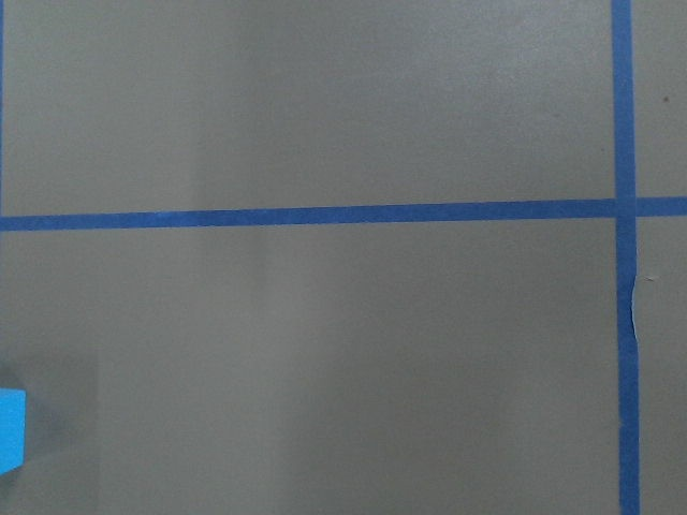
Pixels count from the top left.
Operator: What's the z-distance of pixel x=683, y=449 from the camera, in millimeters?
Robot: 255 mm
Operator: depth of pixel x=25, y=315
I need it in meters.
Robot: 0.328 m
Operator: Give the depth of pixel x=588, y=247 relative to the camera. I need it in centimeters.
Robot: 26.7 cm
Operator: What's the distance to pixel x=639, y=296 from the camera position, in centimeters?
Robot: 26.1 cm
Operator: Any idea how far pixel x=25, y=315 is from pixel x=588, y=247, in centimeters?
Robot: 35.2 cm
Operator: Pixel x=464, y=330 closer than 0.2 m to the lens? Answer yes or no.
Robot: no
